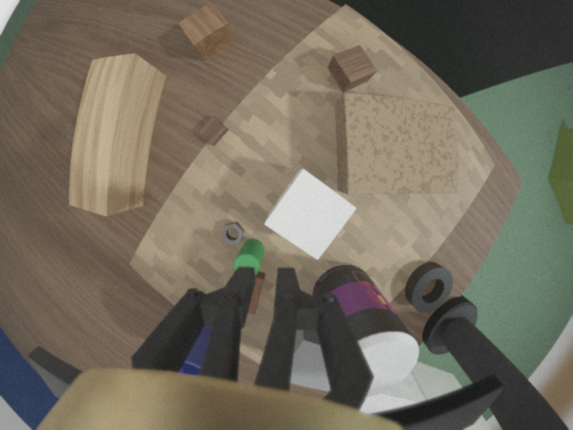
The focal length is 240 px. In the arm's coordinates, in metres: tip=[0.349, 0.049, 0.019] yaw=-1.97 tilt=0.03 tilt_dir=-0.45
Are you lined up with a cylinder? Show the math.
Cylinder: pixel (250, 254)
Where the gripper would land: (276, 224)
Error right in the picture ≈ -0.018 m
Error up in the picture ≈ -0.015 m
Picture right, in the arm's axes = (cos(yaw), sin(yaw)) = (cos(-1.97), sin(-1.97)) = (-0.389, -0.921)
Picture up, in the arm's axes = (-sin(yaw), cos(yaw)) = (0.921, -0.389)
Move = error right × picture right + error up × picture up = -0.018 × (-0.389, -0.921) + (-0.015) × (0.921, -0.389) = (-0.007, 0.022) m
New position = tip + move = (0.349, 0.049) + (-0.007, 0.022) = (0.342, 0.071) m
Distance to move = √((-0.007)² + 0.022²) = 0.023 m
Lined up (within 0.02 m)? 0.023 ≥ 0.02, so no
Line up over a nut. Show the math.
Nut: pixel (229, 236)
Where the gripper would land: (276, 224)
Error right in the picture ≈ -0.046 m
Error up in the picture ≈ -0.013 m
Picture right, in the arm's axes = (cos(yaw), sin(yaw)) = (cos(-1.97), sin(-1.97)) = (-0.389, -0.921)
Picture up, in the arm's axes = (-sin(yaw), cos(yaw)) = (0.921, -0.389)
Move = error right × picture right + error up × picture up = -0.046 × (-0.389, -0.921) + (-0.013) × (0.921, -0.389) = (0.006, 0.047) m
New position = tip + move = (0.349, 0.049) + (0.006, 0.047) = (0.355, 0.096) m
Distance to move = √(0.006² + 0.047²) = 0.047 m
Lined up before moving (within 0.02 m)? 0.047 ≥ 0.02, so no
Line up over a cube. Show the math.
Cube: pixel (309, 214)
Where the gripper would land: (276, 224)
Error right in the picture ≈ 0.028 m
Error up in the picture ≈ 0.019 m
Picture right, in the arm's axes = (cos(yaw), sin(yaw)) = (cos(-1.97), sin(-1.97)) = (-0.389, -0.921)
Picture up, in the arm's axes = (-sin(yaw), cos(yaw)) = (0.921, -0.389)
Move = error right × picture right + error up × picture up = 0.028 × (-0.389, -0.921) + 0.019 × (0.921, -0.389) = (0.007, -0.033) m
New position = tip + move = (0.349, 0.049) + (0.007, -0.033) = (0.356, 0.016) m
Distance to move = √(0.007² + (-0.033)²) = 0.034 m
Lined up before moving (within 0.02 m)? 0.034 ≥ 0.02, so no
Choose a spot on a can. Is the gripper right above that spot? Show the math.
Can: pixel (372, 325)
Where the gripper would land: (276, 224)
Error right in the picture ≈ 0.065 m
Error up in the picture ≈ -0.042 m
Picture right, in the arm's axes = (cos(yaw), sin(yaw)) = (cos(-1.97), sin(-1.97)) = (-0.389, -0.921)
Picture up, in the arm's axes = (-sin(yaw), cos(yaw)) = (0.921, -0.389)
Move = error right × picture right + error up × picture up = 0.065 × (-0.389, -0.921) + (-0.042) × (0.921, -0.389) = (-0.064, -0.044) m
New position = tip + move = (0.349, 0.049) + (-0.064, -0.044) = (0.285, 0.005) m
Distance to move = √((-0.064)² + (-0.044)²) = 0.078 m
Lined up (within 0.02 m)? 0.078 ≥ 0.02, so no
